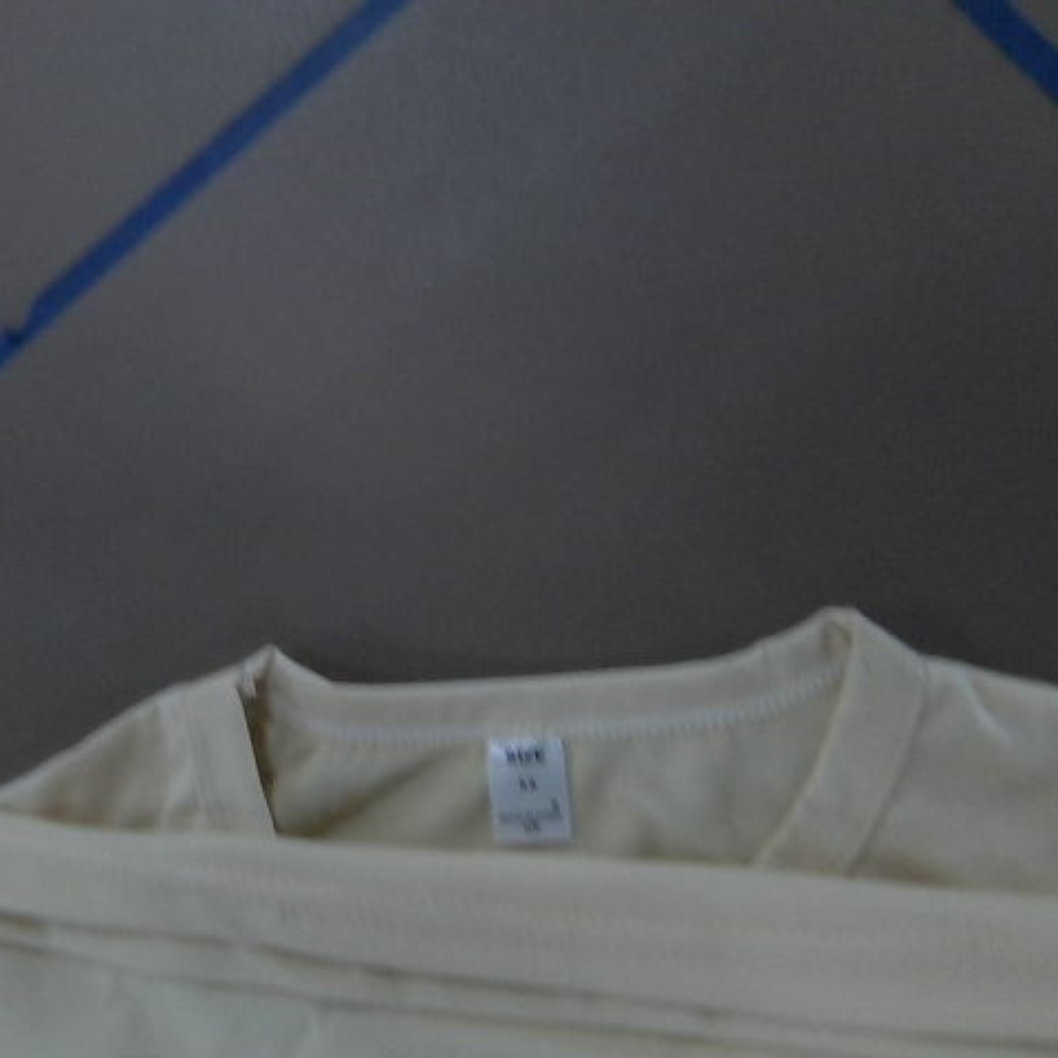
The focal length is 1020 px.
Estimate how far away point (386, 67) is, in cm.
30.3
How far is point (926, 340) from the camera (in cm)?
26.5
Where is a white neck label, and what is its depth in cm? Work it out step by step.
Pixel: (527, 781)
Endpoints: (526, 739), (531, 843)
Apparent span = √((531 − 526)² + (843 − 739)²) = 104 px
Real span ≈ 2.7 cm
Distance from the camera = focal length × real span ÷ apparent span = 1020 × 2.7 ÷ 104 = 26.5 cm
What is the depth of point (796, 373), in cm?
27.1
